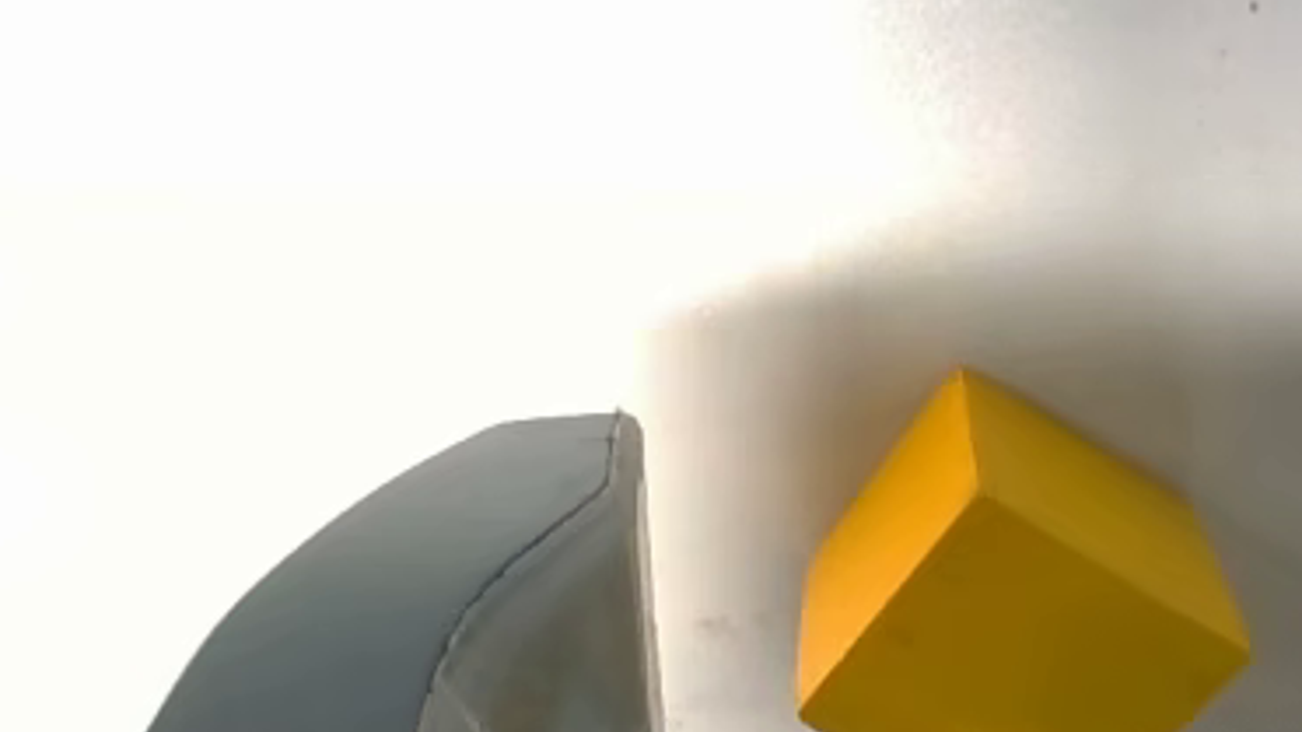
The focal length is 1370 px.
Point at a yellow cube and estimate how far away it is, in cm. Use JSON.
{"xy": [1020, 604], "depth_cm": 16.4}
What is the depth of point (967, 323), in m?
0.19
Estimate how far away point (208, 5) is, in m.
0.18
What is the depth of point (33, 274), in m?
0.21
